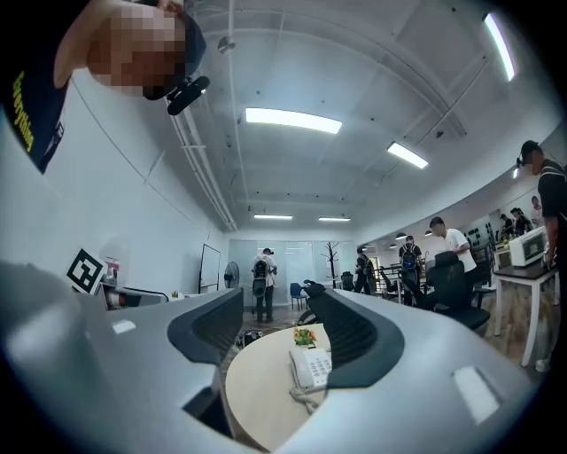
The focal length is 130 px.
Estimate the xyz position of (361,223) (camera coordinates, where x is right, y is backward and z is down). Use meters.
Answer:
(3.387, -5.234, -0.026)

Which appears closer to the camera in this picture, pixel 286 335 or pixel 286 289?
pixel 286 335

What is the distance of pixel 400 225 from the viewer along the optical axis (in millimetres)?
3438

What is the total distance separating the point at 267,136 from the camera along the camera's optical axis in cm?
250.2

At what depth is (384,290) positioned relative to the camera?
3.58 metres

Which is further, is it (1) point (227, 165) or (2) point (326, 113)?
(1) point (227, 165)

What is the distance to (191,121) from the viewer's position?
1277 millimetres

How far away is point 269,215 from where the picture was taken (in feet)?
13.73

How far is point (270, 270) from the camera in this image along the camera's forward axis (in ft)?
10.39

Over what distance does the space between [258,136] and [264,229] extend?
3492 mm

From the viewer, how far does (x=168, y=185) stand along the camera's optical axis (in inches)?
70.06

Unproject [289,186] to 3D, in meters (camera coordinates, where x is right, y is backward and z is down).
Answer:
(0.206, -4.195, -1.218)

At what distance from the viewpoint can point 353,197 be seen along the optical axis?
187.76 inches

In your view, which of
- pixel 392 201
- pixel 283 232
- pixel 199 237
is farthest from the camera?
pixel 283 232

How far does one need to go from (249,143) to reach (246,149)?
0.629ft

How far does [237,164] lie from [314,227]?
3922 millimetres

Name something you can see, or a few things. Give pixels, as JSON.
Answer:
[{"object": "telephone", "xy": [310, 366]}]

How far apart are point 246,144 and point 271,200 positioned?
2.15 meters
